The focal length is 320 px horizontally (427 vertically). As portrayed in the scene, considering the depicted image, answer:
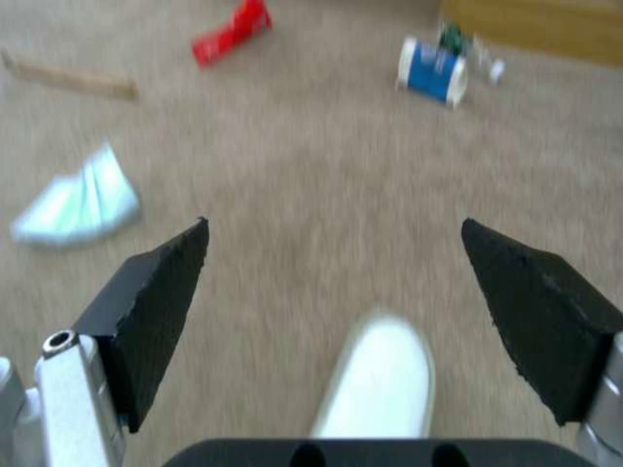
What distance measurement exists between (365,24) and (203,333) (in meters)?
0.732

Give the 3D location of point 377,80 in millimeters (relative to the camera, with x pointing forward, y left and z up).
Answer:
(638, -132, 229)

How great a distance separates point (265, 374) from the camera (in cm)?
29.7

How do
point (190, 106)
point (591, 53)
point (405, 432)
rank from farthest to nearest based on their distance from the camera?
point (591, 53), point (190, 106), point (405, 432)

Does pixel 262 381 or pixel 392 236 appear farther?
pixel 392 236

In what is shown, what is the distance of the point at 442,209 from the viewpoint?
0.435 metres

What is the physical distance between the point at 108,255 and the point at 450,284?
398 millimetres

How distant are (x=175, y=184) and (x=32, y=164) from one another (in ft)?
0.677

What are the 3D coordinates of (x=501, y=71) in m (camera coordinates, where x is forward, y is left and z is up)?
(0.632, -0.383, 0.242)

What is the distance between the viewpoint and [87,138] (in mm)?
478

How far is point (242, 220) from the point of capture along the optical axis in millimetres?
404

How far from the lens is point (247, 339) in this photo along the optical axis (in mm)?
315

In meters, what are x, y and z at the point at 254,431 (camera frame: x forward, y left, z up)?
(0.270, 0.050, -0.131)

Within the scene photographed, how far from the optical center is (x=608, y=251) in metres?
0.407

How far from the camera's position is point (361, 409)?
0.274 meters

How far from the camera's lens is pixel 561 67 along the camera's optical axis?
727 millimetres

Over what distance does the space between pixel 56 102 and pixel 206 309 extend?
43.5 centimetres

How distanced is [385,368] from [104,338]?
26.1cm

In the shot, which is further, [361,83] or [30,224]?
[361,83]

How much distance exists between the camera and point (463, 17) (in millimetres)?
765

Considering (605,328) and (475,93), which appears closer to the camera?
(605,328)

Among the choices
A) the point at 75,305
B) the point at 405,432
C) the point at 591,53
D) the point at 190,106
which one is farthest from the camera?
the point at 591,53

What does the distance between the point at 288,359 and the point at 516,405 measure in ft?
0.718
